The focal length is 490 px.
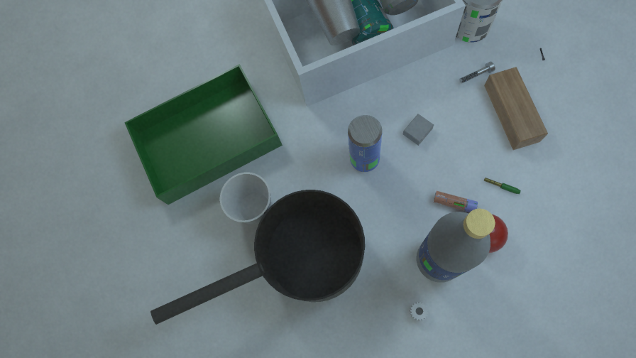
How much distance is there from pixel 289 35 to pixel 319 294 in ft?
1.640

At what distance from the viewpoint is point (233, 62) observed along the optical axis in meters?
0.957

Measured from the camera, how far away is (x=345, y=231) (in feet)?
2.743

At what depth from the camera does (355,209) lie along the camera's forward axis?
0.849 metres

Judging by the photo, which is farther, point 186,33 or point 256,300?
point 186,33

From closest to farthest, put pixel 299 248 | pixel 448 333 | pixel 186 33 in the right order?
pixel 448 333
pixel 299 248
pixel 186 33

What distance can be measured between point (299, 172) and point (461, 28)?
0.394 meters

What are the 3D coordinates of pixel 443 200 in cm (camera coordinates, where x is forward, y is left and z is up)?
(82.1, -21.0, -3.6)

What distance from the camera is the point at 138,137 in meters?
0.907

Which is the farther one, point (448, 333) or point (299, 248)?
point (299, 248)

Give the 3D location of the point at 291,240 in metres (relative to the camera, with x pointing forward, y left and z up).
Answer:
(0.840, 0.046, -0.105)

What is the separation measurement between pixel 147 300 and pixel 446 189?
0.548 m

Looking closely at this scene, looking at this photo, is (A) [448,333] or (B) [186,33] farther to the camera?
(B) [186,33]

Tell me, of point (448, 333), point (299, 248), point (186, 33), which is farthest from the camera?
point (186, 33)

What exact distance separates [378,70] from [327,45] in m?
0.121

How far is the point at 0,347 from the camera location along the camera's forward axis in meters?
0.836

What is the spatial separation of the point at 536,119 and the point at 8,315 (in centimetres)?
96.8

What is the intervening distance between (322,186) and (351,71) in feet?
0.683

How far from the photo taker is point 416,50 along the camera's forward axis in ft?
2.905

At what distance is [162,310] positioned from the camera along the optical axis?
2.318ft

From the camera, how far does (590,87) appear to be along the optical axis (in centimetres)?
87.5

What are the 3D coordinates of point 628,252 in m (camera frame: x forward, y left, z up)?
(0.789, -0.501, -0.119)

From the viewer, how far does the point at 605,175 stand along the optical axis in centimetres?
82.8
